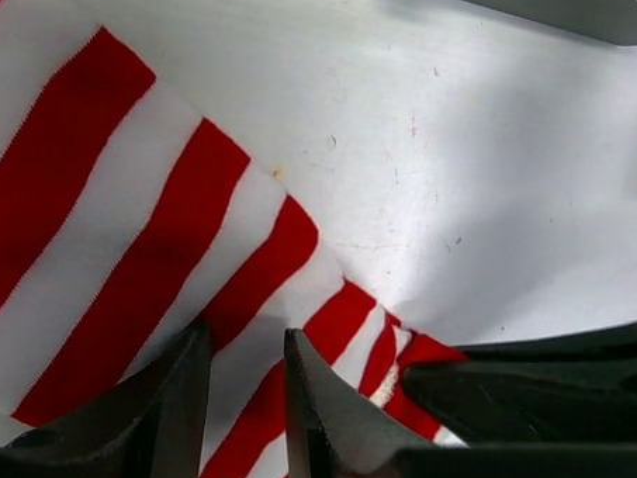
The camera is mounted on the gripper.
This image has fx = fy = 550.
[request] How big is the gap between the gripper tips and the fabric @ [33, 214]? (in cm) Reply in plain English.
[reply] That's about 6.4 centimetres.
